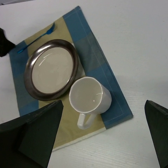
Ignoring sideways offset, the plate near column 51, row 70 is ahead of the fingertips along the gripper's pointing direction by 27.2cm.
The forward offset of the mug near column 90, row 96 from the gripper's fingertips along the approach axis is 14.1cm.
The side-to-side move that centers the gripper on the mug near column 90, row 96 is 3.6cm left.
